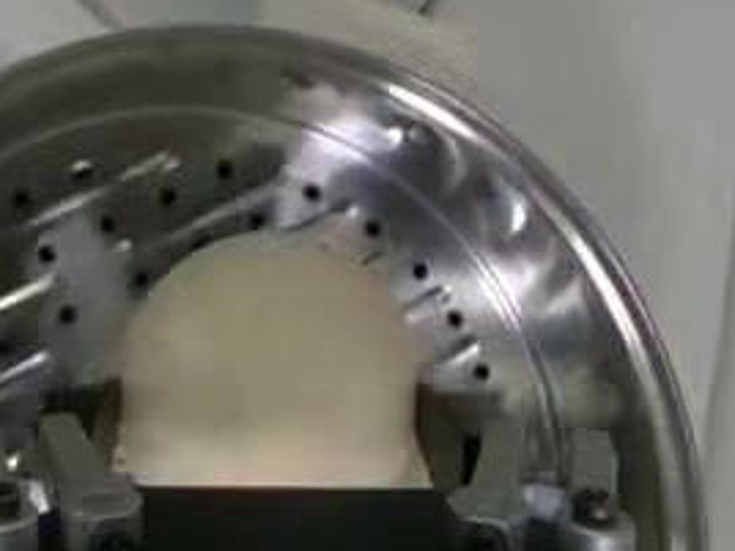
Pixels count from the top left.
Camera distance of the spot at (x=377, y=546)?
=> 15.6 cm.
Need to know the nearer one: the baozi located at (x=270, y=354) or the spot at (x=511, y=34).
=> The baozi located at (x=270, y=354).
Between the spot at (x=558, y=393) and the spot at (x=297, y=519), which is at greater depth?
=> The spot at (x=558, y=393).
